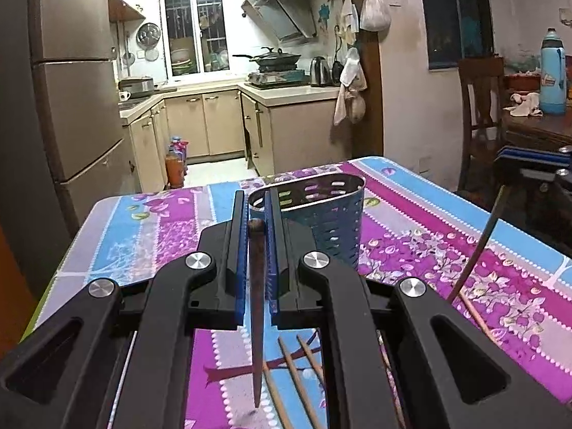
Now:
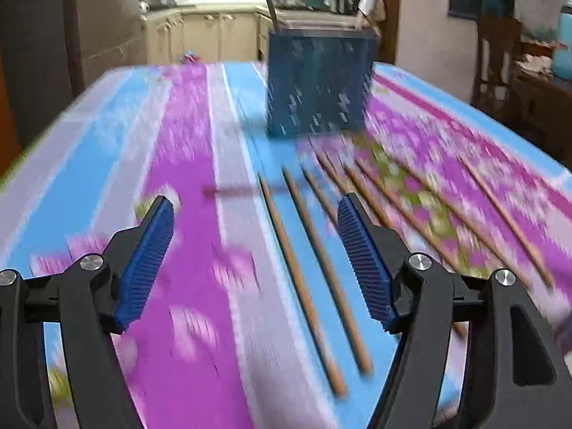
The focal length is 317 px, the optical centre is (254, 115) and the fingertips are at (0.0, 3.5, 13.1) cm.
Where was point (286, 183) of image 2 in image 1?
[282, 355]
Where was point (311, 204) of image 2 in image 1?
[306, 375]
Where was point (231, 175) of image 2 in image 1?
[231, 352]
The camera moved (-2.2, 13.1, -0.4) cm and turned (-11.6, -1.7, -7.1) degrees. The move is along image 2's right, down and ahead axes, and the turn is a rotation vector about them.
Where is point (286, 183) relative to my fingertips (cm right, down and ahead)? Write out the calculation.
Match in image 1: (282, 355)
Lens distortion: too large to triangulate
Depth by eye ≈ 31.6 cm
Right of the camera ≈ 3.3 cm
Down from the camera ≈ 6.9 cm
Offset = (right, down, depth) - fingertips = (3.3, 6.9, 31.6) - (0.0, 3.5, 13.1) = (3.3, 3.4, 18.5) cm
Would closing now pinch that exact spot? no
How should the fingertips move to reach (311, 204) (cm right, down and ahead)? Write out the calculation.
Match in image 1: (306, 375)
Lens distortion: too large to triangulate
Depth by eye ≈ 28.4 cm
Right of the camera ≈ 5.3 cm
Down from the camera ≈ 8.3 cm
Offset = (right, down, depth) - fingertips = (5.3, 8.3, 28.4) - (0.0, 3.5, 13.1) = (5.3, 4.8, 15.3) cm
Would closing now pinch that exact spot? no
